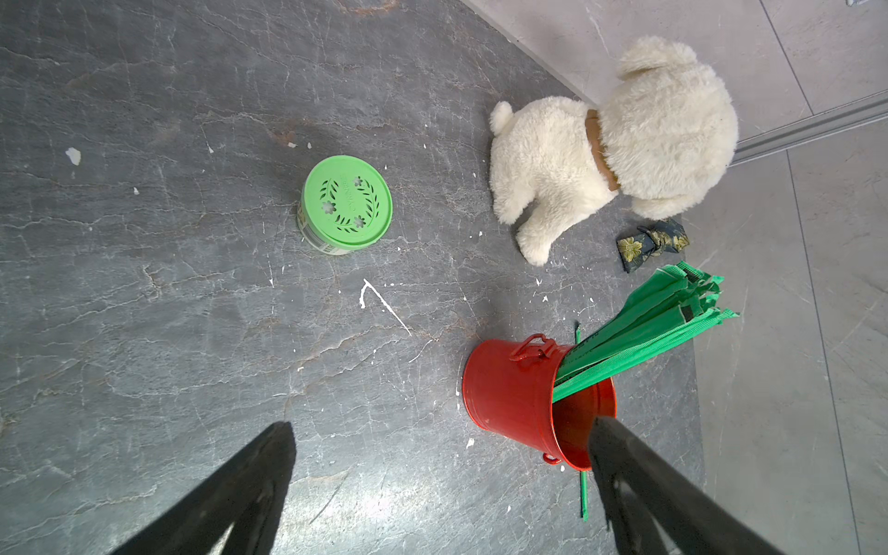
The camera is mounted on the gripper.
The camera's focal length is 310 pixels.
Prompt: Tell me the gap between the fingertips and the white plush dog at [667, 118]. No need to be exact. Spell it out.
Response: Thirty-one centimetres

Prompt: so is the green-lidded jar left of the tool tip or what
Reply YES or NO.
Response: YES

Prompt: So how far away from us is the green-lidded jar in this picture? No need to be exact. Spell it out.
Response: Twenty-three centimetres

